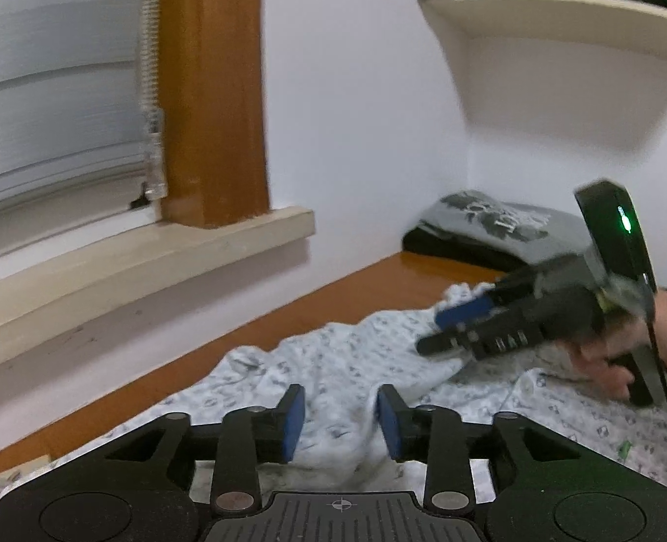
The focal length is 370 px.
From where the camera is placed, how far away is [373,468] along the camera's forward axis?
188 millimetres

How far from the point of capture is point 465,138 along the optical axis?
0.75 metres

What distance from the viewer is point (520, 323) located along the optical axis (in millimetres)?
218

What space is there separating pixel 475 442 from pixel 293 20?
1.385 feet

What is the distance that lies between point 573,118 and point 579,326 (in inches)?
25.37

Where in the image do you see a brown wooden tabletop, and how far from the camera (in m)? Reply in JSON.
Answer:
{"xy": [383, 283], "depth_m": 0.490}

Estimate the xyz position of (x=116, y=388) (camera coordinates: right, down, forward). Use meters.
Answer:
(-0.201, 0.104, 0.281)

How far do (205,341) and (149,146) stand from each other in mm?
206

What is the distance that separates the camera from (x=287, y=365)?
29.0 centimetres

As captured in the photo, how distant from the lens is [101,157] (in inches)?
11.44

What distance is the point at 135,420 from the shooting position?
0.23 metres

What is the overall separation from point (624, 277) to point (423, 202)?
1.624 feet

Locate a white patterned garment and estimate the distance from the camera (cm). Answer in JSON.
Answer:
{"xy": [349, 357], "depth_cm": 29.9}

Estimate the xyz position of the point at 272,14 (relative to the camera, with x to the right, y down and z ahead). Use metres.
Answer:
(-0.065, -0.274, 0.315)

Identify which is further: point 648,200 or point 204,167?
point 648,200

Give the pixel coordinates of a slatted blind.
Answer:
(40, 102)

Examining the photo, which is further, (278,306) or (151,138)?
(278,306)

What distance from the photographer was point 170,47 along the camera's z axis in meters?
0.28

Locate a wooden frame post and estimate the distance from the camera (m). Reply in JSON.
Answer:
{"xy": [212, 97], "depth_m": 0.290}

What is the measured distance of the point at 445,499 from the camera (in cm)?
5.6

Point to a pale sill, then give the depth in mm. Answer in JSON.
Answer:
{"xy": [129, 273], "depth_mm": 248}

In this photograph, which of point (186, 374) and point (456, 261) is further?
point (456, 261)
